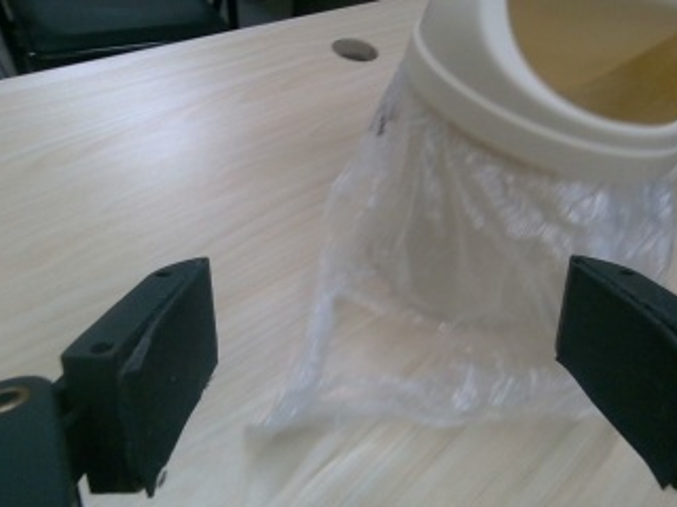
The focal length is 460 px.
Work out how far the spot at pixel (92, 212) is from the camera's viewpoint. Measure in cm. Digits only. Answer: 28.8
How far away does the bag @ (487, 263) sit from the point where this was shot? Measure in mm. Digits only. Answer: 203
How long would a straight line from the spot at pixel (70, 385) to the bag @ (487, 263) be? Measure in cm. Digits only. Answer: 17.4
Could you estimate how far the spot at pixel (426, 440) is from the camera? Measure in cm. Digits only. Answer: 22.8
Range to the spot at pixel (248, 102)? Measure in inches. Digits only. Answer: 15.3
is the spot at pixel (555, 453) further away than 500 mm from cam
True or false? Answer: false
